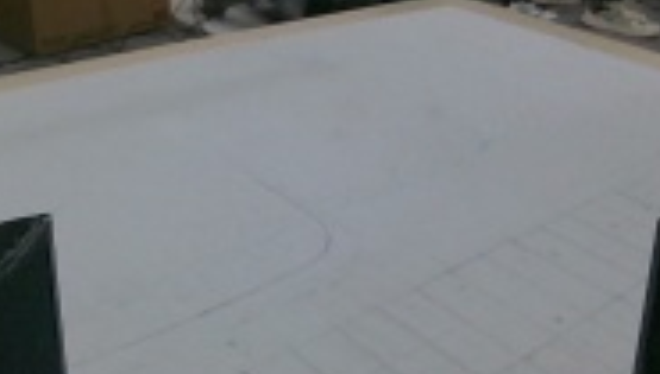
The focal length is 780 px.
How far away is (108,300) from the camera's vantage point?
0.26m

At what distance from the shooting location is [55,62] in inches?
87.96

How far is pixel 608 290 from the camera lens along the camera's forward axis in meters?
0.30

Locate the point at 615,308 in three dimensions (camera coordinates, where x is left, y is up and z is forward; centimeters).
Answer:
(-10.3, -4.4, 28.8)

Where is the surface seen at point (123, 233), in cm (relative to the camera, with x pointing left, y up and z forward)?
(8.2, -1.8, 30.1)

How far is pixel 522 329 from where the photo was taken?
0.27m

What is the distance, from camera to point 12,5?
227.2 centimetres

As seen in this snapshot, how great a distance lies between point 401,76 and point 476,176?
13.6 cm

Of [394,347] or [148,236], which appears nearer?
[394,347]

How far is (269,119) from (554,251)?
0.546ft

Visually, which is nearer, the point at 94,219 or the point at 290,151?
the point at 94,219

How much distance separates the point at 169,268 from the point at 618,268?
0.574 feet

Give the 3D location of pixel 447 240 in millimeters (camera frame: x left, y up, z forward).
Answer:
(-47, -22, 320)

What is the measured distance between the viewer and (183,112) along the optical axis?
1.355 ft

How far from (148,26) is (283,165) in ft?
7.51

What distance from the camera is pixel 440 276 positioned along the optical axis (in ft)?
0.97

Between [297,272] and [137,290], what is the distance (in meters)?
0.06

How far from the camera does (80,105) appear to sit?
411mm

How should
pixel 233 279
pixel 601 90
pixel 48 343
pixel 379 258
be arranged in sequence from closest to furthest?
pixel 48 343 → pixel 233 279 → pixel 379 258 → pixel 601 90

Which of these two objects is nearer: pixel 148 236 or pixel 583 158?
pixel 148 236

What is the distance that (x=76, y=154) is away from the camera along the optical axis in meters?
0.36

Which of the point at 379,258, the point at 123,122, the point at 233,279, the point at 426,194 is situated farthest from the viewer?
the point at 123,122

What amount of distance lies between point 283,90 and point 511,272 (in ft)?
0.66
